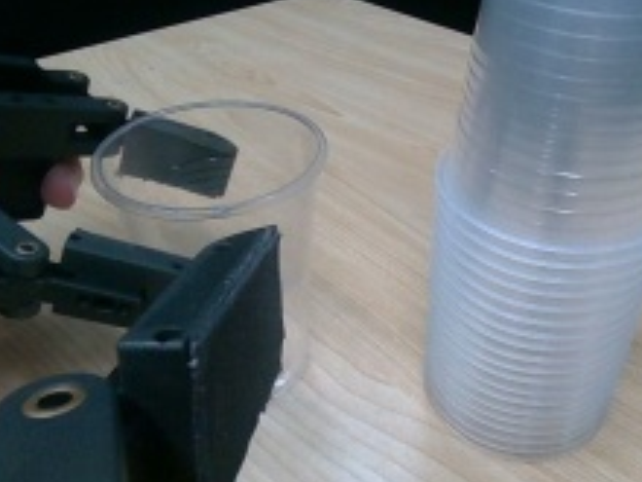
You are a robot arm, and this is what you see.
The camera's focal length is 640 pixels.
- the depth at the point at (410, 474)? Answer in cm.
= 21.0
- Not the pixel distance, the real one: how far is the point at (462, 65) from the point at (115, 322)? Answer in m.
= 0.396
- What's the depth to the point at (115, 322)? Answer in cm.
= 19.0
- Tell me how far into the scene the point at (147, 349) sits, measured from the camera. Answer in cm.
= 7.4
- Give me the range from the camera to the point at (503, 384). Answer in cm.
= 19.2
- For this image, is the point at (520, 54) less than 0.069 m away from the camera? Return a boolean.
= false
